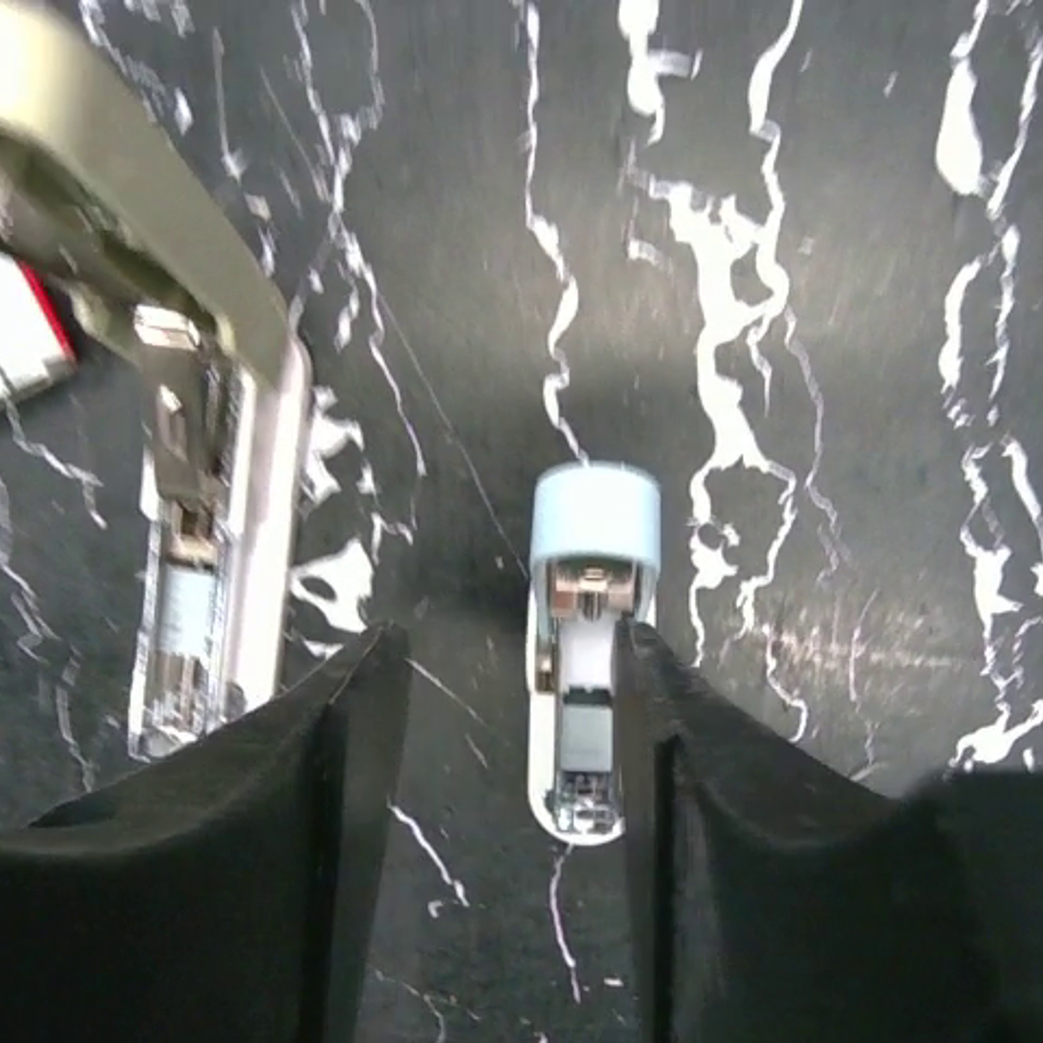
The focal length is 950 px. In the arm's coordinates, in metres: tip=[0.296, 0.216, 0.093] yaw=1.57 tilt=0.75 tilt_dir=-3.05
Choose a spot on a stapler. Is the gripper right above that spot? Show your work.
Stapler: at (5, 120)
Where the gripper would land: (544, 563)
Offset right in the picture ≈ -0.049 m
Offset up in the picture ≈ 0.069 m
Picture right, in the arm's axes = (cos(yaw), sin(yaw)) = (cos(1.57), sin(1.57)) = (0.001, 1.000)
Picture up, in the arm's axes = (-sin(yaw), cos(yaw)) = (-1.000, 0.001)
Move = offset right · picture right + offset up · picture up = -0.049 · (0.001, 1.000) + 0.069 · (-1.000, 0.001) = (-0.069, -0.049) m
New position = tip + move = (0.296, 0.216) + (-0.069, -0.049) = (0.227, 0.167) m
Distance to move = √((-0.069)² + (-0.049)²) = 0.085 m
Lined up (within 0.02 m)? 0.085 ≥ 0.02, so no
